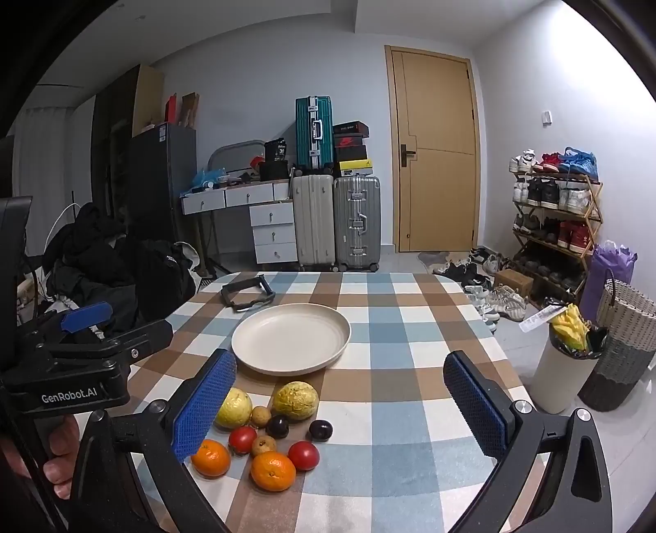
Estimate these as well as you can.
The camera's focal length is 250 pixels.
**In terms of depth, which comes first from the camera: the spot at pixel [483, 300] or the spot at pixel [172, 321]? Format: JSON**
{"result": "spot at pixel [172, 321]"}

**Estimate the distance from the camera to the spot at pixel [225, 438]. (in centimeters) Format: JSON**
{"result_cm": 22.8}

**Q: distance between the spot at pixel [172, 321] and the spot at pixel [218, 472] in centimeters? Format: JSON**
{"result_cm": 41.1}

**Need depth of the spot at pixel [411, 283] from the camera. (in centimeters) Format: JSON**
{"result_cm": 62.7}

**Please compare the spot at pixel [246, 161] and the spot at pixel [218, 472] and say which is nearer to the camera. Format: JSON**
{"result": "spot at pixel [218, 472]"}

**How far are the spot at pixel [205, 163] and the spot at pixel [411, 283] from each other in centimeters? Format: JSON**
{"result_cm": 238.7}

**The spot at pixel [205, 163] is how far from the camera in centimeters? Format: JSON**
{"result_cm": 202.9}

